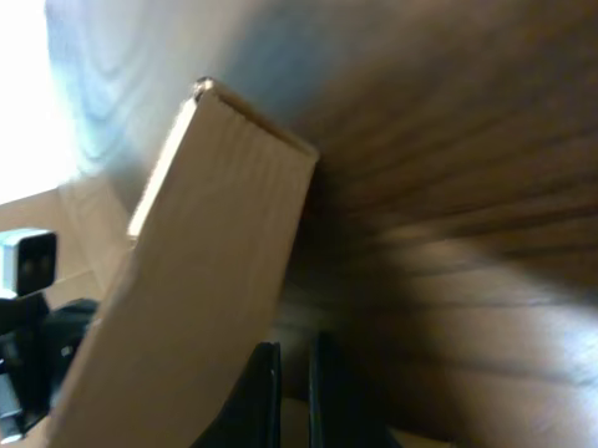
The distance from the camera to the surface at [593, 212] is 7 cm.
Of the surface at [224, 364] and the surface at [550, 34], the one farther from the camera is the surface at [224, 364].
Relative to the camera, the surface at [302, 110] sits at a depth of 12 cm.
